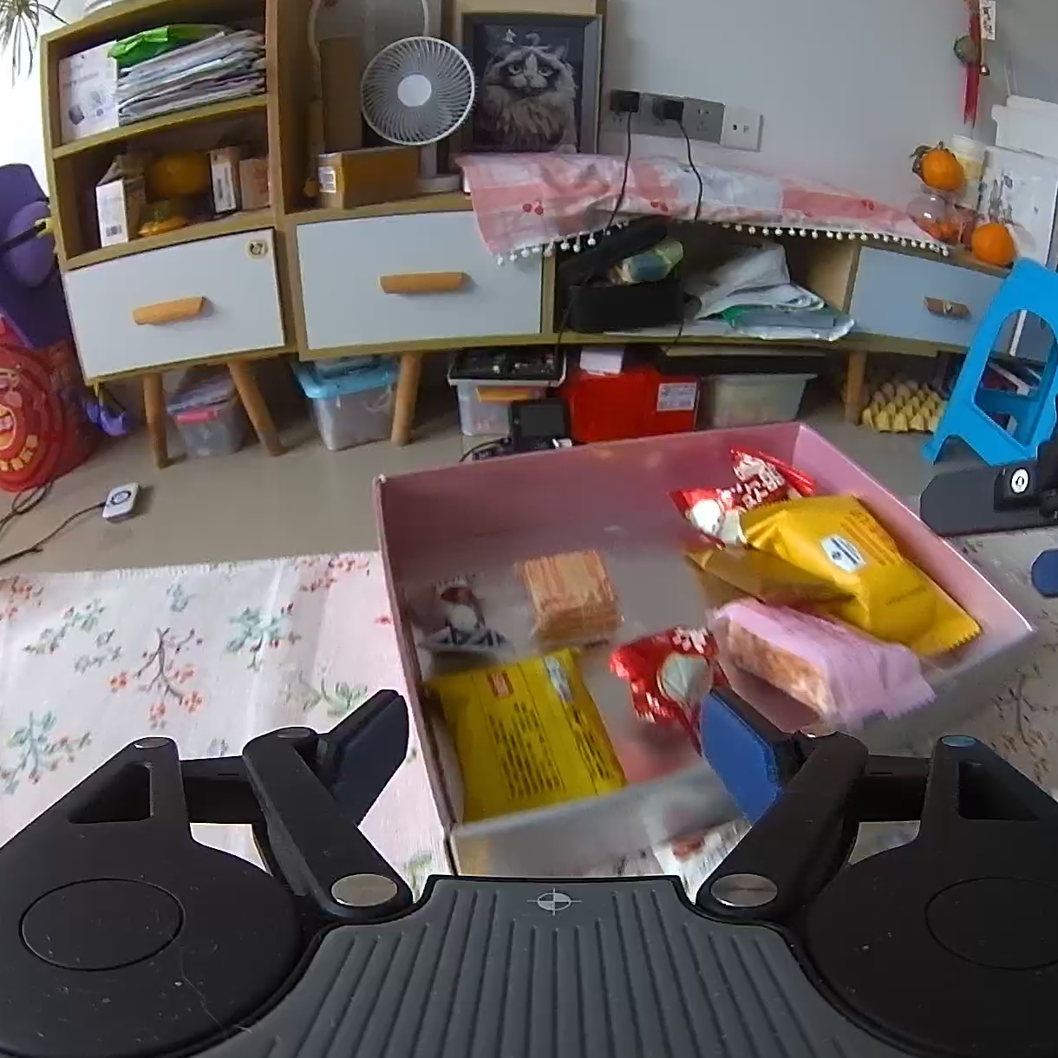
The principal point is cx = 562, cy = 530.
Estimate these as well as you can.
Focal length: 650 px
so where's the silver packet relative to the camera? x, y, z please, in m, axes x right, y down, z forward. -> (-0.039, 0.030, 0.257)
Hey, could you tell me where the wafer sits relative to the gripper camera? Give me x, y, z in m, with the axes defined as x right, y down, z forward. -> (0.005, 0.020, 0.271)
